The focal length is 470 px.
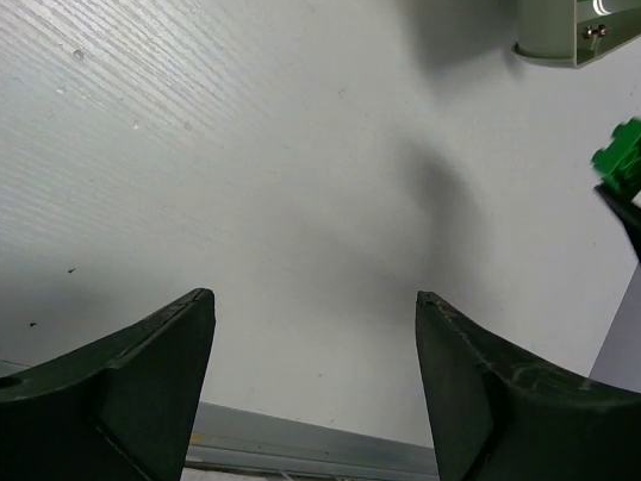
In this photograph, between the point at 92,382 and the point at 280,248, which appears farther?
the point at 280,248

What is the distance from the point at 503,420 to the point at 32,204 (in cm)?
20.1

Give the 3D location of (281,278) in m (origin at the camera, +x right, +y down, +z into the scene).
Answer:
(-0.024, 0.023, 0.289)

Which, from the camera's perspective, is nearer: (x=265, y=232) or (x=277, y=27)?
(x=277, y=27)

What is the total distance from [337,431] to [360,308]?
0.103 meters

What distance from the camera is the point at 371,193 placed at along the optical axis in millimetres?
318

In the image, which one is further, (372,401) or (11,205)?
(372,401)

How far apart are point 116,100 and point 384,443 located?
0.345m

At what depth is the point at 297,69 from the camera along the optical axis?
0.856 ft

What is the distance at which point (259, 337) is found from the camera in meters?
0.290

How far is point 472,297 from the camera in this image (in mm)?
432

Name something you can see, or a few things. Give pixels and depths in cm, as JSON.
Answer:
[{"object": "table", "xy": [195, 137], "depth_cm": 23.5}, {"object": "brick", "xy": [624, 155], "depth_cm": 24.1}]

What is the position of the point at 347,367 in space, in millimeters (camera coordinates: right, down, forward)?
(20, 95, 347)

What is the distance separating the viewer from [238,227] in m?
0.262

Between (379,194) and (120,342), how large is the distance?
246 millimetres

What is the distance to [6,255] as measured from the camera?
0.646 ft

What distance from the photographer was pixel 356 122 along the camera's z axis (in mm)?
296

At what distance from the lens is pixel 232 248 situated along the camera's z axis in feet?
0.862
